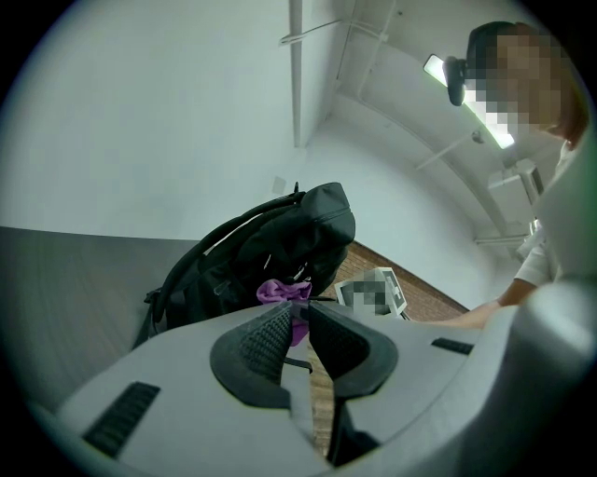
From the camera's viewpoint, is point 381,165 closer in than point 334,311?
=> No.
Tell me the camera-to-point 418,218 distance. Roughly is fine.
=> About 182 cm.
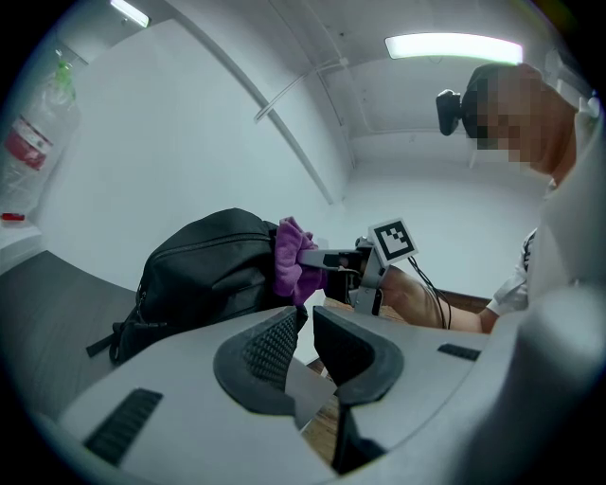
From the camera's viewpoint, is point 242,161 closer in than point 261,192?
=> Yes.
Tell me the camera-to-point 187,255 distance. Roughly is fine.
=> About 15 cm.
